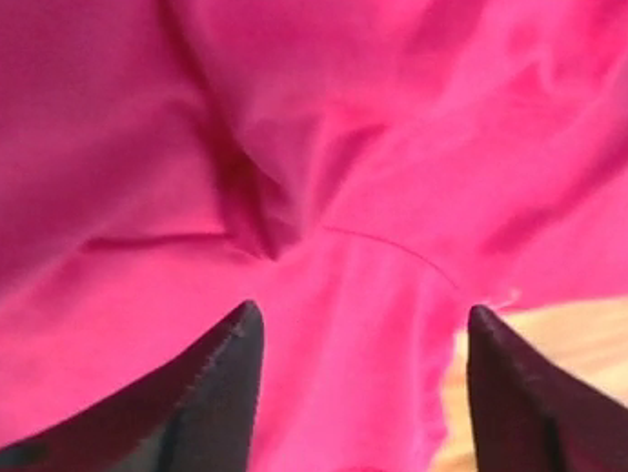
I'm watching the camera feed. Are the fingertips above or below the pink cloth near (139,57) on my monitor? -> below
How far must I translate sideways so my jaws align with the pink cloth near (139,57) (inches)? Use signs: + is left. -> 2
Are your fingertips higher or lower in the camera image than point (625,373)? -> higher
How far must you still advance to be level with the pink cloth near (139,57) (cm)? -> 4
